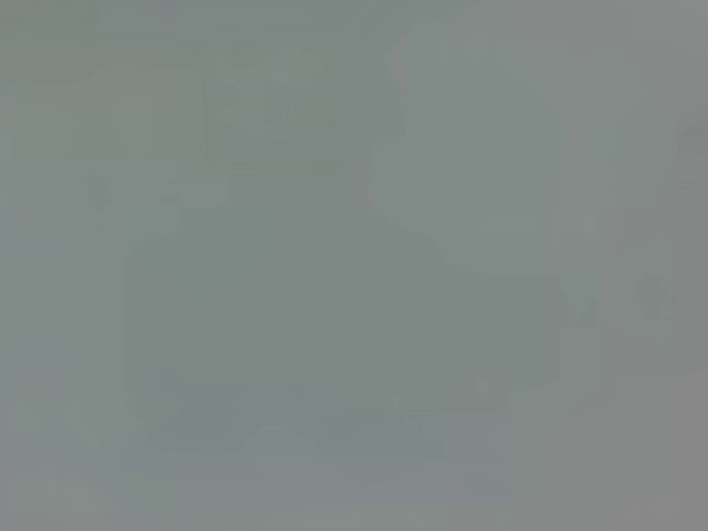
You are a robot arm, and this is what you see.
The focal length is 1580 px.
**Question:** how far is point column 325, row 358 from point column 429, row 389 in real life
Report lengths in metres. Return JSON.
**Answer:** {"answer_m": 0.029}

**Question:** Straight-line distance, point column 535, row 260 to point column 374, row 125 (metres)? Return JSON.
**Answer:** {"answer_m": 0.067}

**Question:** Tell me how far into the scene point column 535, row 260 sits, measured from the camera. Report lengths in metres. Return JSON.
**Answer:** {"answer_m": 0.451}

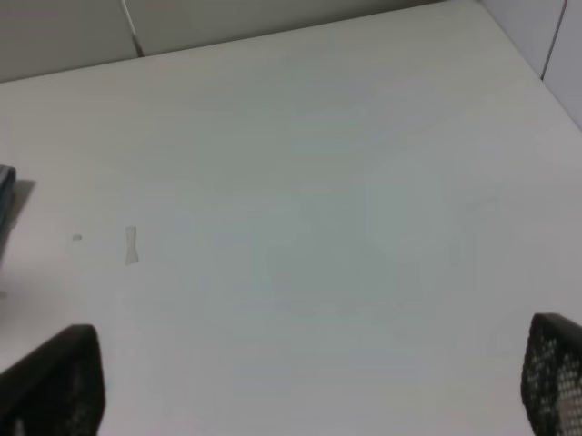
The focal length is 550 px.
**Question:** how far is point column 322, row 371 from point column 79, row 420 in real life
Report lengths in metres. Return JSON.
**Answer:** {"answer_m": 0.294}

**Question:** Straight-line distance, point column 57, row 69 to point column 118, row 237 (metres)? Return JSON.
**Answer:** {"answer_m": 0.271}

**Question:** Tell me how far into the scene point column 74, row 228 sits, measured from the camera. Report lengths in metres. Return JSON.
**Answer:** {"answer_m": 0.485}

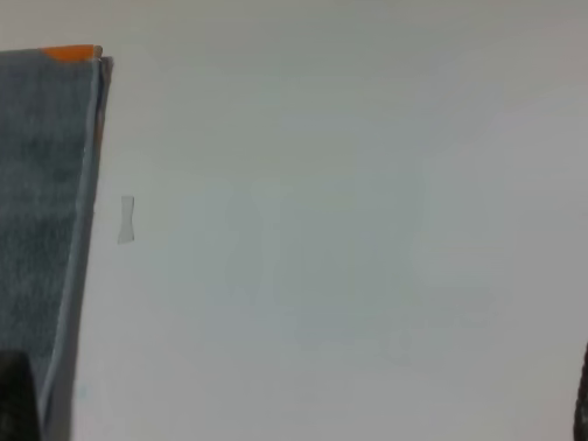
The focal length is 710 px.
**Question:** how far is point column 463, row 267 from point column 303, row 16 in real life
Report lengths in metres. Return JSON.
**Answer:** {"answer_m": 0.280}

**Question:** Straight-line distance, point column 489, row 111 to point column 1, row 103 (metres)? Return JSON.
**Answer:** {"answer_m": 0.364}

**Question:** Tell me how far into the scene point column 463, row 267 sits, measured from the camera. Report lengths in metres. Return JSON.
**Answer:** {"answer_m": 0.440}

